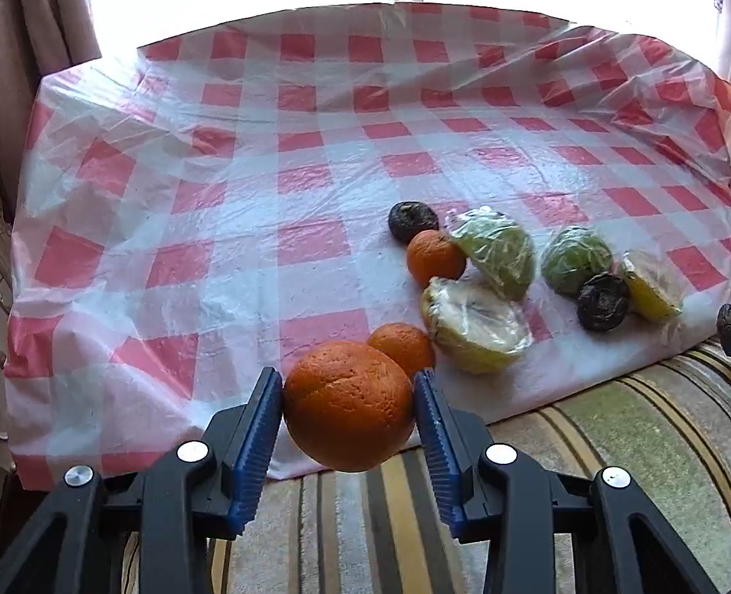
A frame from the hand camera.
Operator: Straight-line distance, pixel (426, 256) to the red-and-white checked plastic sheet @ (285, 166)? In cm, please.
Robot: around 24.3 centimeters
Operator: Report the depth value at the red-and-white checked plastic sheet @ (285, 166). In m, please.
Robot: around 0.417 meters
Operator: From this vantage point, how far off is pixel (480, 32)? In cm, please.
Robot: around 56.9 centimeters
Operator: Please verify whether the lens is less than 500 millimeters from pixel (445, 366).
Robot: yes
